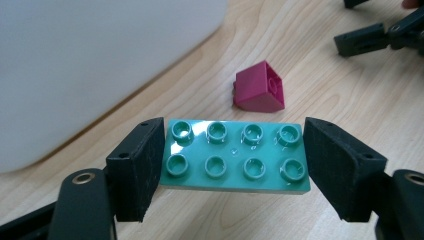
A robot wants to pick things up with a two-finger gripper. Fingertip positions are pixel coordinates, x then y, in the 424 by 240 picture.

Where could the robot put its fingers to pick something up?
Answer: [[223, 69], [297, 118]]

